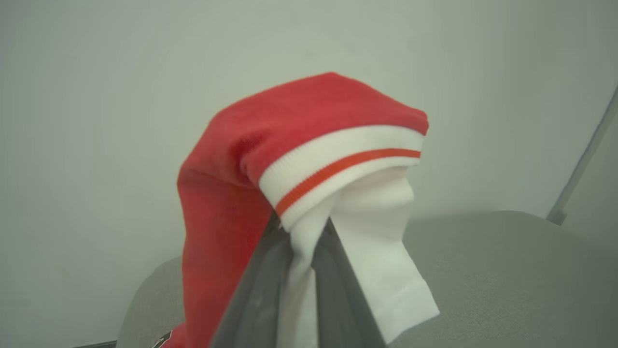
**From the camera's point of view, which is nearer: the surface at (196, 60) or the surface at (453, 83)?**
The surface at (196, 60).

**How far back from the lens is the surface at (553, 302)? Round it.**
13 inches.

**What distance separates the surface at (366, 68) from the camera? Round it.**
16 inches.

